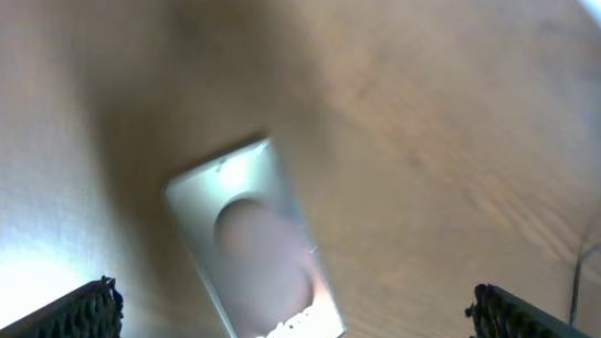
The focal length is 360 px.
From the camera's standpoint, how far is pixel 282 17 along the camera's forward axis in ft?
0.891

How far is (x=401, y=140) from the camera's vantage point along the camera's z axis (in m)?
0.323

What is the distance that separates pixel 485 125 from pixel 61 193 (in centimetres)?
38.2

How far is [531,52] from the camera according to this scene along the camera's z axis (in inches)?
16.83

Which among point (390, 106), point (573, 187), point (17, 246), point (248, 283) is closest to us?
point (17, 246)

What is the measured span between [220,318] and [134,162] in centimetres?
11.7

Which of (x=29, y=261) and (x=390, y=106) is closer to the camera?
(x=29, y=261)

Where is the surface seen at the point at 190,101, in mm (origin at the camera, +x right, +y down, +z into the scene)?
(-72, -45, 237)

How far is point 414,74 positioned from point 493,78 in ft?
0.388

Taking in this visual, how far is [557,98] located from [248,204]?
0.430 m

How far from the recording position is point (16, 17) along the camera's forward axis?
19.6cm

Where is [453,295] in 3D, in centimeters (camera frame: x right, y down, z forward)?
(15.1, 12.5, 34.8)

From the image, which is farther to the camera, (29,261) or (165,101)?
(165,101)

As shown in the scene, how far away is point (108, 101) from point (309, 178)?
0.145 meters

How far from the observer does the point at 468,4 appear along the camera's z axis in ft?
1.230

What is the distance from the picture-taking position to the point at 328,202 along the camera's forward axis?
0.934ft

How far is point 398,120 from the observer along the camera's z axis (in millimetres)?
323

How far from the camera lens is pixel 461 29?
1.207 feet

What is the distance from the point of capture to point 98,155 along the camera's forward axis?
21.1 cm

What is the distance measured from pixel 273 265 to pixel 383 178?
0.403 feet

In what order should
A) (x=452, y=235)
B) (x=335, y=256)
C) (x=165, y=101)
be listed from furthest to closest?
(x=452, y=235), (x=335, y=256), (x=165, y=101)

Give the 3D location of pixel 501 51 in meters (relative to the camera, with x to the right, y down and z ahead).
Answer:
(0.223, -0.131, 0.398)
